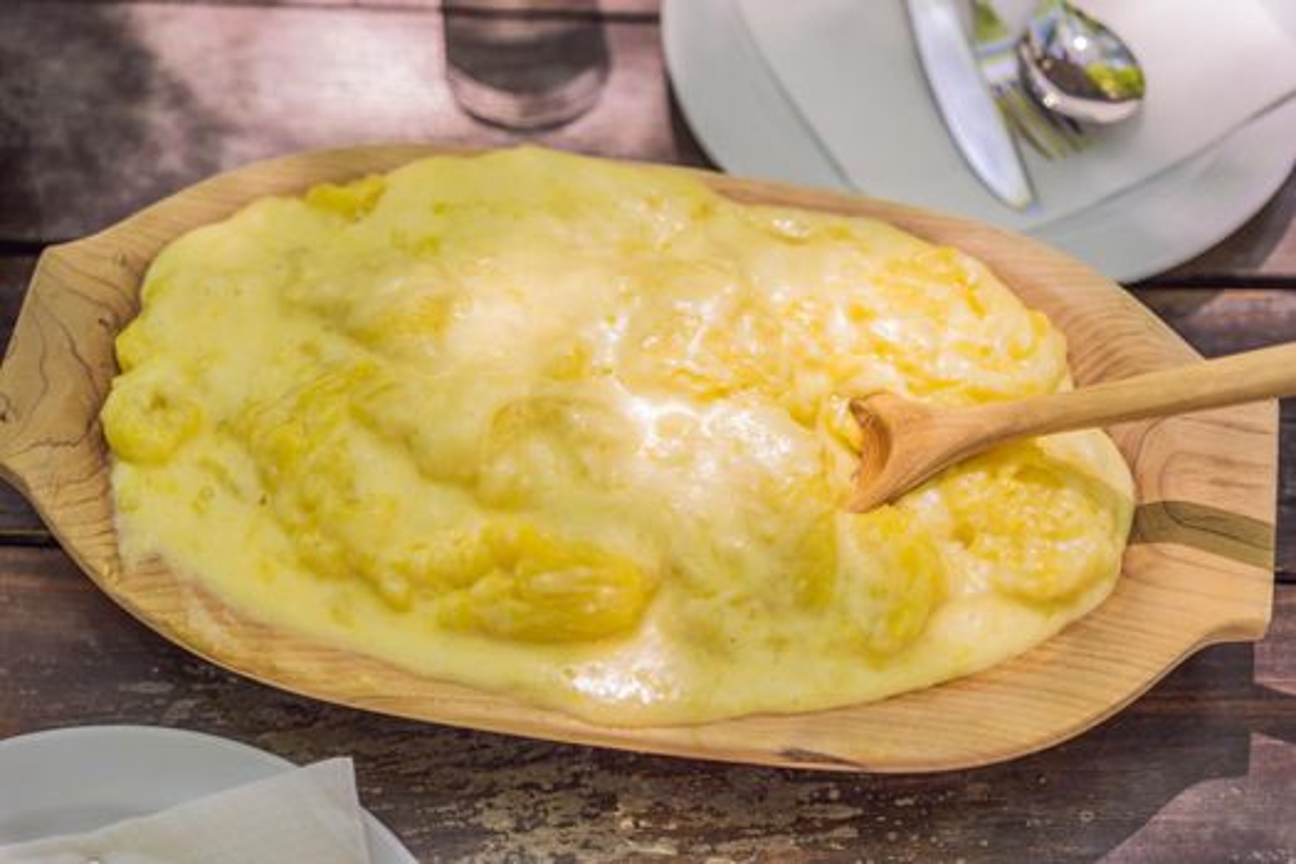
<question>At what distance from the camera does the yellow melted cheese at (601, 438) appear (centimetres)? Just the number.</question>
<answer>63</answer>
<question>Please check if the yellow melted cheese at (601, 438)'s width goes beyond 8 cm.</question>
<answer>Yes</answer>
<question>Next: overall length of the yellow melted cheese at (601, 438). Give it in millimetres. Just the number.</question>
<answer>310</answer>
